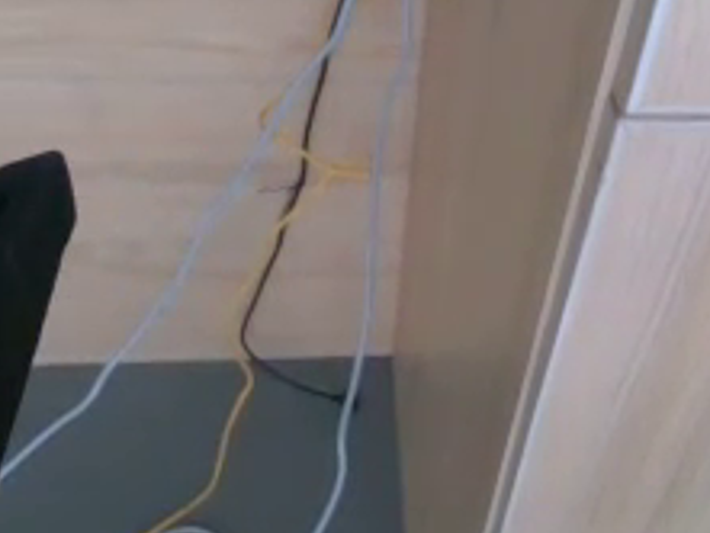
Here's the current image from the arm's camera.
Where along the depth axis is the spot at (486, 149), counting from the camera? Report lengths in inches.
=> 23.5 inches
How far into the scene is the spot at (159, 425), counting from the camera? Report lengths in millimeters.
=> 1120 millimeters
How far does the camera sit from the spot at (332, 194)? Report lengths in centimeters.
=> 99.0 centimeters
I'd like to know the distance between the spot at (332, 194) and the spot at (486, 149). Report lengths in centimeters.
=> 40.4 centimeters
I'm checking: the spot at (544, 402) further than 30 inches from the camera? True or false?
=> false
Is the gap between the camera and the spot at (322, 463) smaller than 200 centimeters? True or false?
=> true
